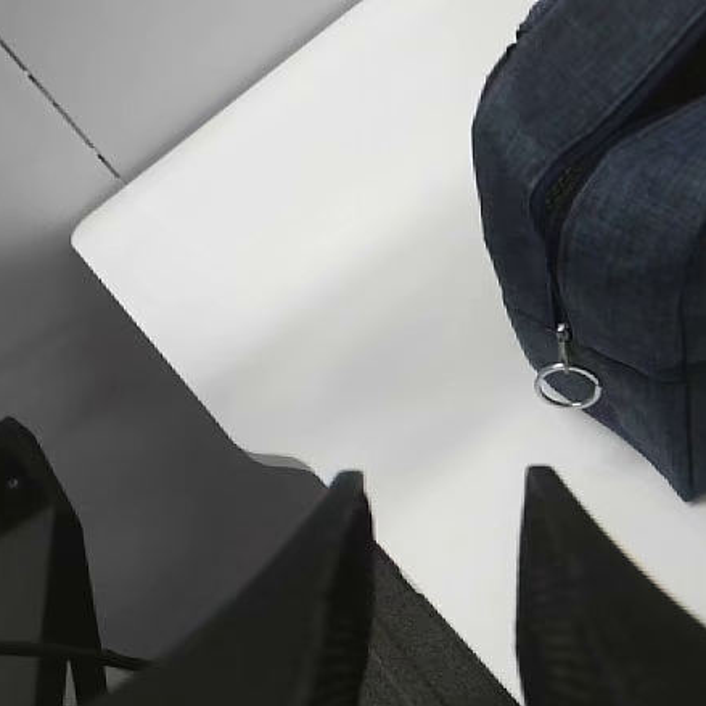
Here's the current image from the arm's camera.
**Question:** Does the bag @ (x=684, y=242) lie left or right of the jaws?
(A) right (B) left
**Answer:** A

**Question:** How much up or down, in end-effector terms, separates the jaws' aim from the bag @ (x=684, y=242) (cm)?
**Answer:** up by 0.5 centimetres

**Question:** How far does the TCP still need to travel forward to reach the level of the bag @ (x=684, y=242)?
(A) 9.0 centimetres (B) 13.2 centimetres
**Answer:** B

